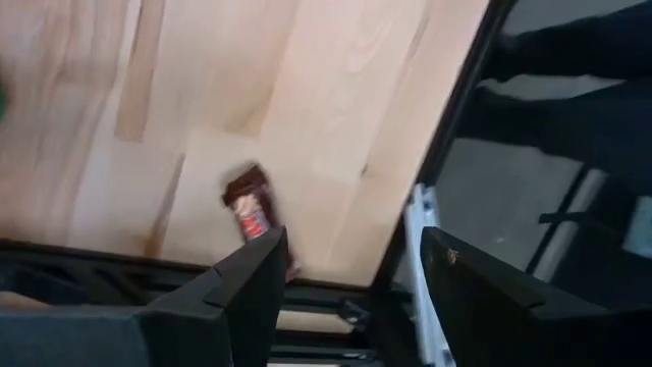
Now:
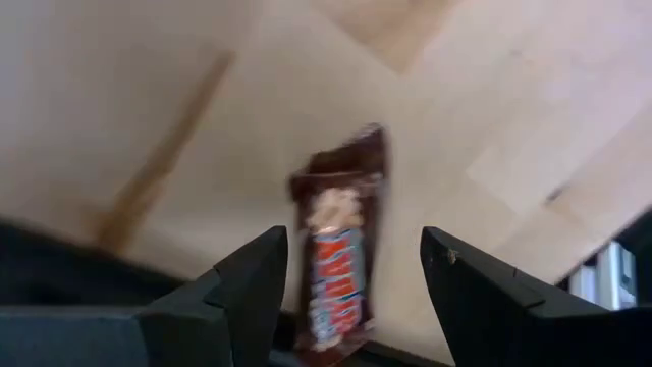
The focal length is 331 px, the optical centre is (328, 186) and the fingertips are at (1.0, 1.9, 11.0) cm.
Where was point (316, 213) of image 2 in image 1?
[237, 208]
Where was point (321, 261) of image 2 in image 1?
[246, 230]
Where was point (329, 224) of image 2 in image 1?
[244, 211]
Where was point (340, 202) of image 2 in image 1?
[247, 200]
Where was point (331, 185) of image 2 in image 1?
[240, 194]
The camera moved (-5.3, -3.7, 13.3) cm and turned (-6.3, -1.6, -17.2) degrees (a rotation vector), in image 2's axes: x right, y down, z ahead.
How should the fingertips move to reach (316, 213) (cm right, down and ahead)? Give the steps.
Match in image 1: (237, 208)
Lens distortion: small
Corrected for the turn = (237, 208) rotated by (6.3, 1.6, 17.2) degrees = (249, 146)
Parallax in x = 249 − 316 = -67 px
Pixels from centre = 249 − 328 = -79 px
Depth = (focal length × move right − pixels from centre × move ahead) ÷ parallax = (331 × (-5.3) − (-79) × 13.3) ÷ (-67) = (-1754.3 − (-1050.7)) ÷ (-67) = -703.6 ÷ (-67) = 10.5 cm
Right of the camera = (x − centre x) × depth ÷ focal length = (316 − 328) × 10.5 ÷ 331 = -0.4 cm
Down from the camera = (y − centre y) × depth ÷ focal length = (213 − 186) × 10.5 ÷ 331 = 0.9 cm
From the fingertips = (right, down, depth) − fingertips = (-0.4, 0.9, 10.5) − (1.0, 1.9, 11.0) = (-1.4, -1.0, -0.5) cm
Between the fingers? maybe
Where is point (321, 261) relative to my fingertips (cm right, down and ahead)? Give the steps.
Match in image 1: (246, 230)
Lens distortion: small
Corrected for the turn = (246, 230) rotated by (6.3, 1.6, 17.2) degrees = (252, 169)
Parallax in y = 169 − 261 = -92 px
Pixels from centre = 169 − 186 = -17 px
Depth = (focal length × move down − pixels from centre × move ahead) ÷ parallax = (331 × (-3.7) − (-17) × 13.3) ÷ (-92) = (-1224.7 − (-226.1)) ÷ (-92) = -998.6 ÷ (-92) = 10.9 cm
Right of the camera = (x − centre x) × depth ÷ focal length = (321 − 328) × 10.9 ÷ 331 = -0.2 cm
Down from the camera = (y − centre y) × depth ÷ focal length = (261 − 186) × 10.9 ÷ 331 = 2.5 cm
From the fingertips = (right, down, depth) − fingertips = (-0.2, 2.5, 10.9) − (1.0, 1.9, 11.0) = (-1.2, 0.6, -0.1) cm
Between the fingers? yes
